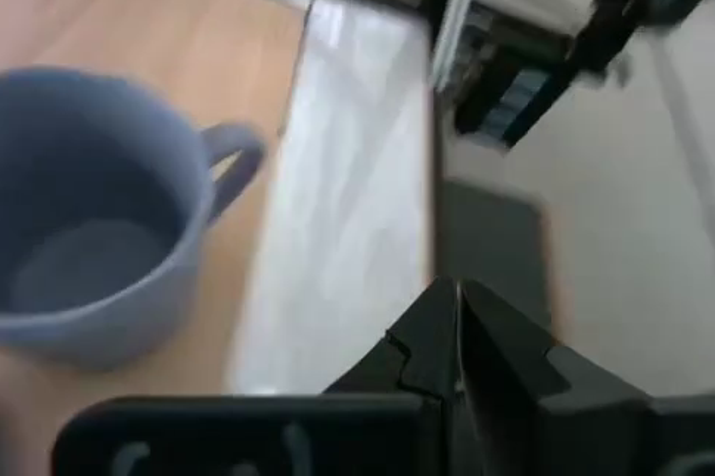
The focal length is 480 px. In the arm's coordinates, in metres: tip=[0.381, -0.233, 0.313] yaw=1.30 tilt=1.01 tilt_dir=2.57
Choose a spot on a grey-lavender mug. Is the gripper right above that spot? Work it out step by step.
Grey-lavender mug: at (83, 198)
Spot straight below the gripper: (295, 421)
Offset right in the picture: about -0.113 m
Offset up in the picture: about 0.080 m
Picture right, in the arm's axes = (cos(yaw), sin(yaw)) = (cos(1.30), sin(1.30)) = (0.267, 0.964)
Picture up, in the arm's axes = (-sin(yaw), cos(yaw)) = (-0.964, 0.267)
Move = offset right * picture right + offset up * picture up = -0.113 * (0.267, 0.964) + 0.080 * (-0.964, 0.267) = (-0.107, -0.088) m
Goal = tip + move = (0.381, -0.233) + (-0.107, -0.088) = (0.274, -0.321) m
Length of the move = sqrt((-0.107)^2 + (-0.088)^2) = 0.139 m
Lined up (within 0.02 m)? 0.139 >= 0.02, so no
